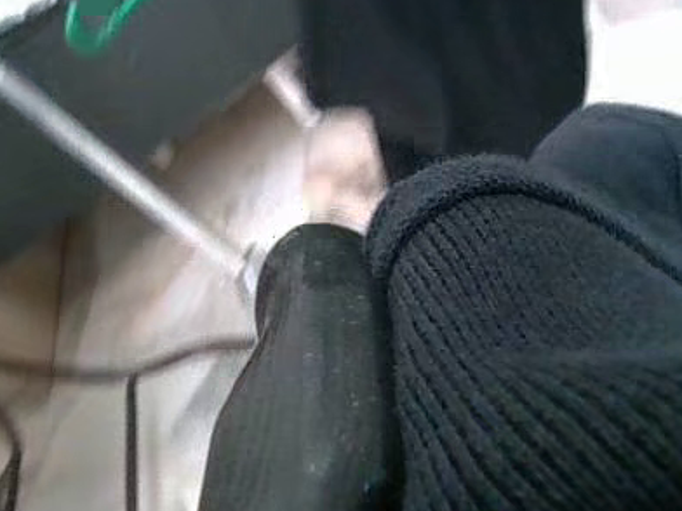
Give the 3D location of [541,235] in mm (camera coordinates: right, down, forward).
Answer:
(21, -2, 73)

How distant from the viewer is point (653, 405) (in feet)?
0.243

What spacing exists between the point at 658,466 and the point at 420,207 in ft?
0.115

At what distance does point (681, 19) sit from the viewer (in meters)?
1.139

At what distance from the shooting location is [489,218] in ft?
0.241

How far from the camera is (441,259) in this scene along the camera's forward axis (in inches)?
2.82

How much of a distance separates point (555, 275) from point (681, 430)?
0.020m

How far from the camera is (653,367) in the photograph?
0.077 m

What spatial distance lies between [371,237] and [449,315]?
0.017 m

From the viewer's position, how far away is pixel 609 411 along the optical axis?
75 millimetres

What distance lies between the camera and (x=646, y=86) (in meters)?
1.099

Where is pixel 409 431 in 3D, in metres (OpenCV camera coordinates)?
(0.007, 0.017, 0.070)

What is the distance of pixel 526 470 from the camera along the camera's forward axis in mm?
73

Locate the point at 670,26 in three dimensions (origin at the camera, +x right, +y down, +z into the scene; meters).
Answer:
(0.548, -0.380, 1.143)

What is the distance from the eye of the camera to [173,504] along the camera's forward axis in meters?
1.114
